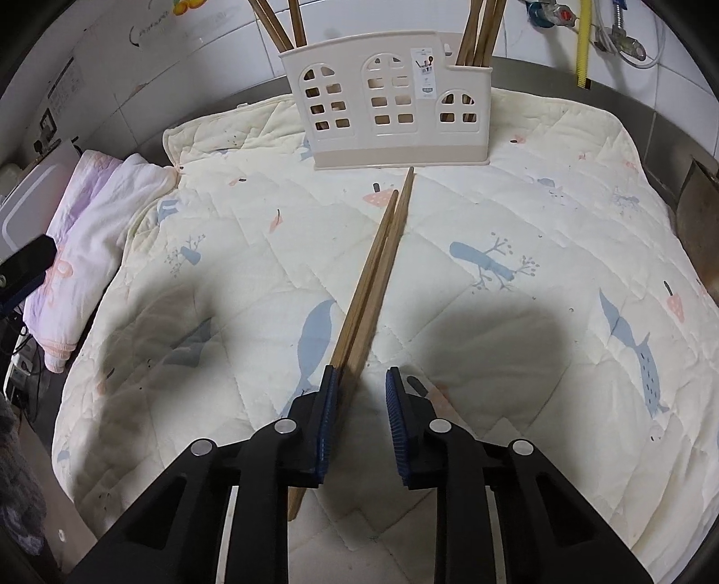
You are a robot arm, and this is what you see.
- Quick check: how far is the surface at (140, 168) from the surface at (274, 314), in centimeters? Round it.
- About 40 cm.
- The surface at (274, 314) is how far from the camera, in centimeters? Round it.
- I'd estimate 17 cm.
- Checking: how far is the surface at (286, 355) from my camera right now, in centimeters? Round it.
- Depth: 15 cm.
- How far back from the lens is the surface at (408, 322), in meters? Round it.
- The camera is 0.15 m from the surface at (408, 322).
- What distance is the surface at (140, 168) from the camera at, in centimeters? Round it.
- That's 30 cm.
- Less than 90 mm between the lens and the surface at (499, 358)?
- No.
